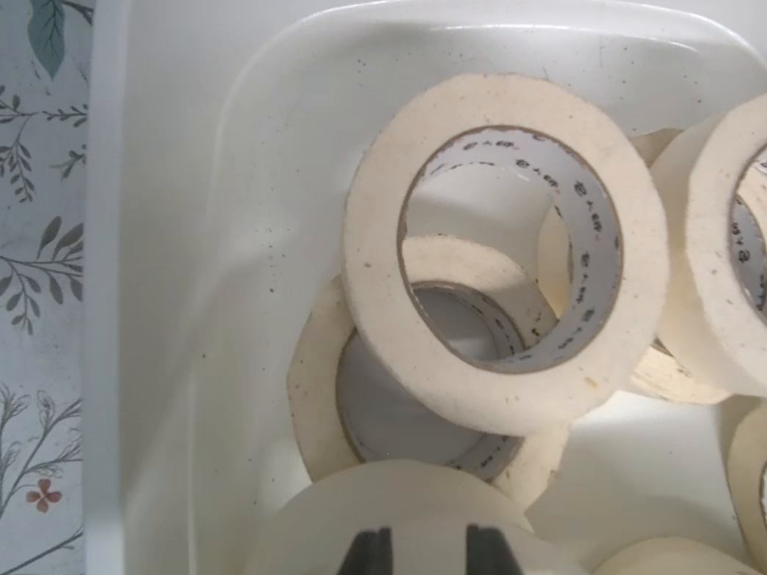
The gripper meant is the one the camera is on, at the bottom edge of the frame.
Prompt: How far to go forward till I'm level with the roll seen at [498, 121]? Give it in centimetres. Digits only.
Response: 11.3

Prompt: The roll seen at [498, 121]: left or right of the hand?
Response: right

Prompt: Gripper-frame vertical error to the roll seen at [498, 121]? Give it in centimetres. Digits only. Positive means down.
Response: -5.5

